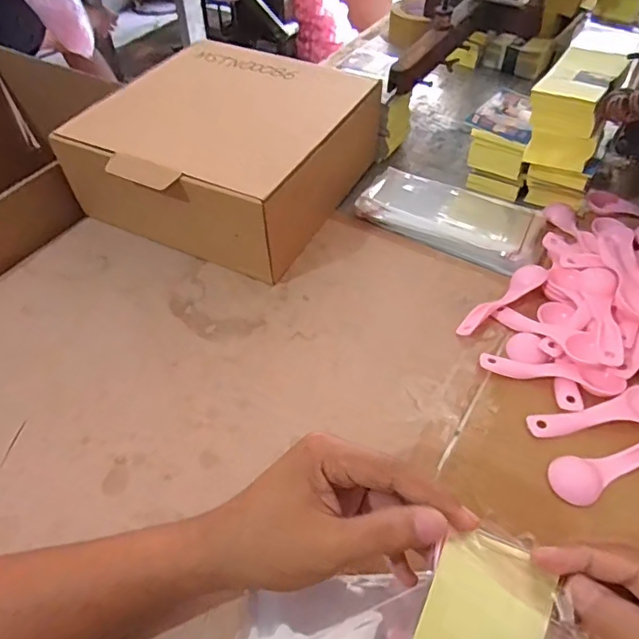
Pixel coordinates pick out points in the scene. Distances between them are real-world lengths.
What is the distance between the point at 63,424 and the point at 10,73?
708 millimetres

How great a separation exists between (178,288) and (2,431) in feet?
0.64

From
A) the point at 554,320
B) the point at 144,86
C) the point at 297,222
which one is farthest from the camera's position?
the point at 144,86

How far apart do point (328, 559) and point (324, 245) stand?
14.10 inches

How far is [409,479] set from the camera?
0.28 m

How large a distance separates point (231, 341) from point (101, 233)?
8.78 inches

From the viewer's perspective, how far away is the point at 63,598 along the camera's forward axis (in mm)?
290

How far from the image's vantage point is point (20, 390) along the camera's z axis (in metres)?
0.44

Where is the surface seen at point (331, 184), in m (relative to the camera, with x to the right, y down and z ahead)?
(0.013, -0.147, 0.565)

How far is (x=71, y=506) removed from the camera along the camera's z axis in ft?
1.25

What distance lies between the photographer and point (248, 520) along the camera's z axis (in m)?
0.28

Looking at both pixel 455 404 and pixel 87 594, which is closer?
pixel 87 594

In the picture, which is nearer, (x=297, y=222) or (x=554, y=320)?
(x=554, y=320)

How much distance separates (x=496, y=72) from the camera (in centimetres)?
85.4

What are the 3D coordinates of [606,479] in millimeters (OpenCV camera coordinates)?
(210, 117, 381)

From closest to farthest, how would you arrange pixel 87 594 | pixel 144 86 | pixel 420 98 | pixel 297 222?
pixel 87 594 < pixel 297 222 < pixel 144 86 < pixel 420 98

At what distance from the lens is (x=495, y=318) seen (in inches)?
19.02

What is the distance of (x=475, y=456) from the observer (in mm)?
396

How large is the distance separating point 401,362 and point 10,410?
0.33m

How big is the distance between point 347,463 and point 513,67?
31.12 inches

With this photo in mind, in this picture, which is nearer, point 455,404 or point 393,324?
point 455,404

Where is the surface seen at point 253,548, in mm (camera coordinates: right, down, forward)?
(-35, 121, 274)

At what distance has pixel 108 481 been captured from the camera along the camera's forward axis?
39.1cm
